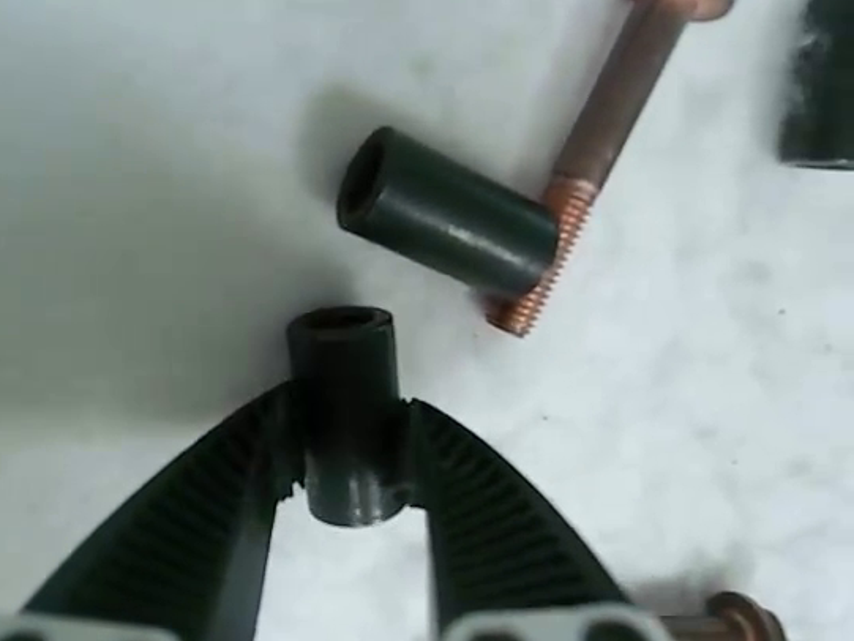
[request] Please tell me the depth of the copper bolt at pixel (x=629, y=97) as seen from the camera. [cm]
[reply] about 13.7 centimeters
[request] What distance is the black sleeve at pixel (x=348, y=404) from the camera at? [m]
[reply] about 0.121 meters
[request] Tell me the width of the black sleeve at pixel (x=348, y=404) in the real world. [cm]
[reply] about 1.8 centimeters
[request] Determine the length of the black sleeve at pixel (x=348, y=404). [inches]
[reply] about 1.6 inches
